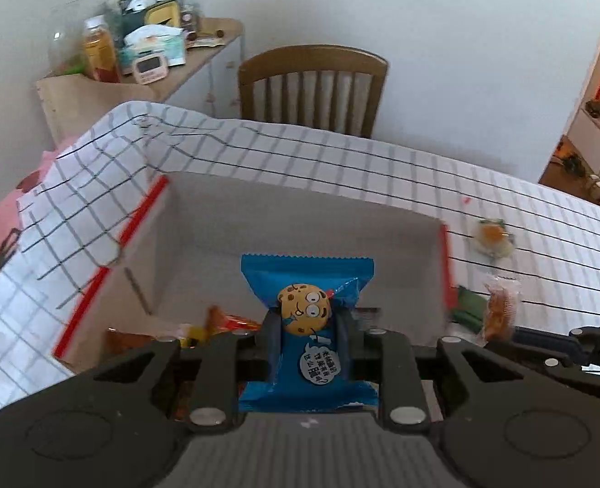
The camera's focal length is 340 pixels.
> Guess how far the orange-brown snack at 500,309 is from the lens. [cm] Digits only.
17.4
> How far back from the lens is the blue cookie packet at 306,276 (cm)? Digits only.
16.3
> From this vantage point, how far off is the open cardboard box at 265,213 (cm)? Digits only.
33.5
